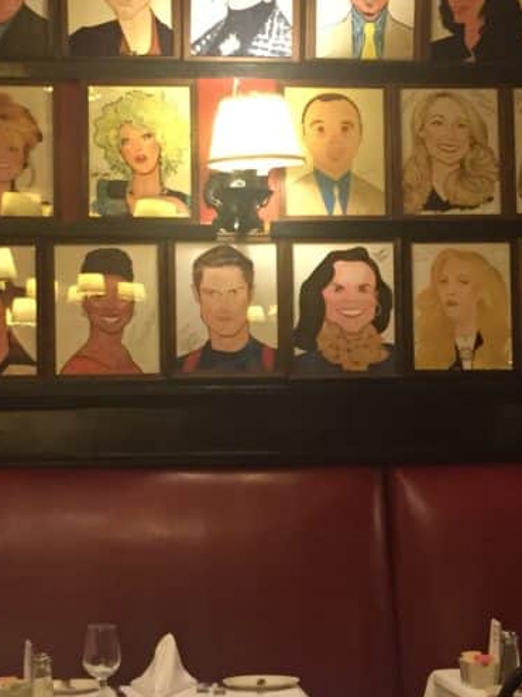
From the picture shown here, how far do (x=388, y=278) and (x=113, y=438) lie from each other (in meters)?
0.99

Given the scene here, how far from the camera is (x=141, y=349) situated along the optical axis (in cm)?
534

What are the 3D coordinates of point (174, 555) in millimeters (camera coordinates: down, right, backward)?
(610, -256, -5122)

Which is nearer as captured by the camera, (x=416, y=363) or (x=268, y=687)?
(x=268, y=687)

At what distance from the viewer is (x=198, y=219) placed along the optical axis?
5.38 metres

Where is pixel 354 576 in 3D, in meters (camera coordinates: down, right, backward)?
(0.68, 0.28, -5.17)

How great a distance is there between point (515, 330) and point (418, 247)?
0.41 m

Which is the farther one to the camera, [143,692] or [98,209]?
[98,209]

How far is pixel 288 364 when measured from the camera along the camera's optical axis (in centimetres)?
538

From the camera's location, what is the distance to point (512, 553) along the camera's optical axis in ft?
17.1

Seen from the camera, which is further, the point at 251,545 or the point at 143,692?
the point at 251,545

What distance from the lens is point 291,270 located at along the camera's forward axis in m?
5.40

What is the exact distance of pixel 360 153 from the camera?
215 inches

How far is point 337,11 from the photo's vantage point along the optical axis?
18.0ft

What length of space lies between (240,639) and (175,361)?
2.88 ft

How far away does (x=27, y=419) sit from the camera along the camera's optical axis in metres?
5.25

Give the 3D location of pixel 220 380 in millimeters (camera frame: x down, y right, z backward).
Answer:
(98, -123, -5336)

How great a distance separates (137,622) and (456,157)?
1765mm

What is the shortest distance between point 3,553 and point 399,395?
1.30 m

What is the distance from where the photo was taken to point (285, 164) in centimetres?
514

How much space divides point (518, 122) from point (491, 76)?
0.17m
